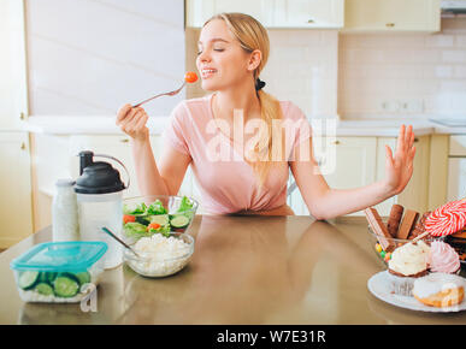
Size comparison between the white bowl of cottage cheese at (160,254) and the clear food container with lid, please. Which is bigger?
A) the clear food container with lid
B) the white bowl of cottage cheese
-> A)
In the real world, how long is the cupcake at (408,266)?
A) 0.30 m
B) 0.11 m
C) 0.18 m
D) 0.51 m
-> B)
Across, is the cupcake at (408,266) bigger than 0.1 m?
A) Yes
B) No
-> B)
How long is the glass salad bowl at (157,216)?
A) 0.09 m
B) 0.17 m
-> B)
which is deeper the cupcake at (408,266) or the glass salad bowl at (157,216)
A) the glass salad bowl
B) the cupcake
-> A)
